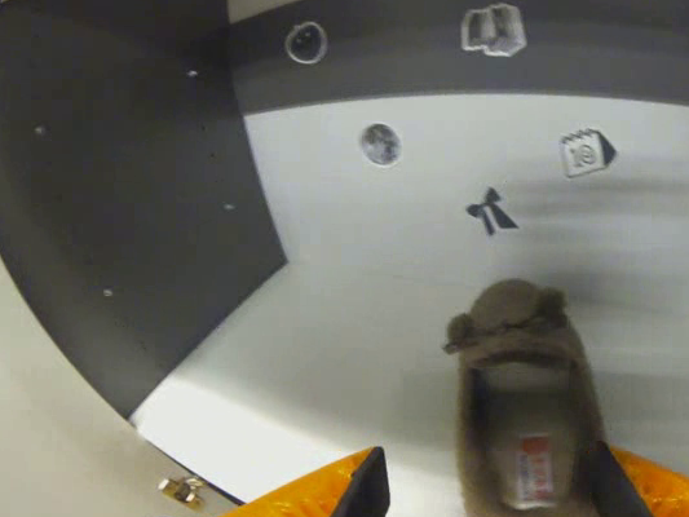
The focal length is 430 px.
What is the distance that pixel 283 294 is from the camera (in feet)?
1.451

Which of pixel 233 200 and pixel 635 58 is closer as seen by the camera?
pixel 635 58

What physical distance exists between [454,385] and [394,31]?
307 mm

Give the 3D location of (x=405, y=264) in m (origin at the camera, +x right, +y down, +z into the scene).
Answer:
(0.060, 0.007, 0.405)

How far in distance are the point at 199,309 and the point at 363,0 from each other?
34.1 cm

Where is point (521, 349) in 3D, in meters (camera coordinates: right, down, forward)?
(0.090, 0.054, 0.193)

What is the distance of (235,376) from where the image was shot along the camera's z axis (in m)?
0.340

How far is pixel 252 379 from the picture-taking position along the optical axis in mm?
333

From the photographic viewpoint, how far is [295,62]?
33.7cm

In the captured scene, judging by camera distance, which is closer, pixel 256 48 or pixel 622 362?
pixel 622 362

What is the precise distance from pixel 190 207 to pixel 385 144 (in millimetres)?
193

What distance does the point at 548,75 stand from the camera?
235mm

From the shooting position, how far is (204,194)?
1.273 ft

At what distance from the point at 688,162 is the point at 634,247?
0.093 m

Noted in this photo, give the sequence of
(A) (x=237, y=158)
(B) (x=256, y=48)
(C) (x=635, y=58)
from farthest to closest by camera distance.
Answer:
(A) (x=237, y=158)
(B) (x=256, y=48)
(C) (x=635, y=58)

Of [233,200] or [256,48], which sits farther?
[233,200]

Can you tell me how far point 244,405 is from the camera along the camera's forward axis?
0.308 m

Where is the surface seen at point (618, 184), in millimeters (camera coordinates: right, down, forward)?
(194, -67, 247)

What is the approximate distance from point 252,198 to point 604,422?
1.326 ft

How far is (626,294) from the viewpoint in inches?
11.33

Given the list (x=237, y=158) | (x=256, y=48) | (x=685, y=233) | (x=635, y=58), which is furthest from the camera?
(x=237, y=158)

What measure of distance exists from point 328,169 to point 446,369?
0.756 feet

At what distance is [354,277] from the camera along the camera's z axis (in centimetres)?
44.0
